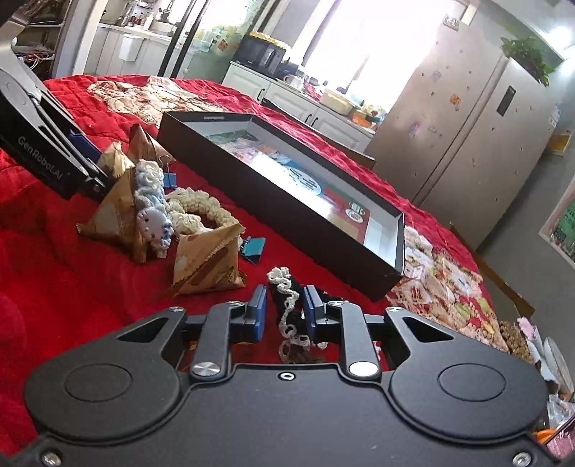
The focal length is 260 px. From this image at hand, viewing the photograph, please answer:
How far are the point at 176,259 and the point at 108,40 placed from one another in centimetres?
386.5

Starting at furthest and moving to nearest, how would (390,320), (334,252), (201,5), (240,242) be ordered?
(201,5)
(334,252)
(240,242)
(390,320)

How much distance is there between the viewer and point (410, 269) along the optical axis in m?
0.34

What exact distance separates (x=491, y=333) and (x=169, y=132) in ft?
1.78

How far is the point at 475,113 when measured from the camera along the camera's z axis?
1100 millimetres

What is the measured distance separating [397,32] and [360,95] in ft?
2.43

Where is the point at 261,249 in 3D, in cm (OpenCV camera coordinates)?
(-2.0, 1.9, 22.1)

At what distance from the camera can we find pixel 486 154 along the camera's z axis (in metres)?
1.14

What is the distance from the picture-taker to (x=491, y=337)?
0.30 meters

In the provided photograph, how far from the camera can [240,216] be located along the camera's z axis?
0.26m

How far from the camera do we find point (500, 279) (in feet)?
2.25

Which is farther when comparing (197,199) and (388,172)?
(388,172)

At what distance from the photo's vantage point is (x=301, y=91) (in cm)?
188.6

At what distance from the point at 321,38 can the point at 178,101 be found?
2.22 meters

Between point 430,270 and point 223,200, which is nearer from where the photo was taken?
point 223,200

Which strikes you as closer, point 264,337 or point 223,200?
point 264,337

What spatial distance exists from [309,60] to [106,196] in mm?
2539

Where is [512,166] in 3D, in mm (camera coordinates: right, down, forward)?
(1290, -337, 1088)

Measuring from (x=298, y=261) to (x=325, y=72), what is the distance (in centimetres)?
239.5

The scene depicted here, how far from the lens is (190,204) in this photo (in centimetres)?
21.7

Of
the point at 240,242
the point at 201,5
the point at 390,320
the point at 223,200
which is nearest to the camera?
the point at 390,320

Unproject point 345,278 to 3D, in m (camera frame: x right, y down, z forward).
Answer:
(0.057, 0.050, 0.250)

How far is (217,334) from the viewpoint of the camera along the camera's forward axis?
0.234 feet
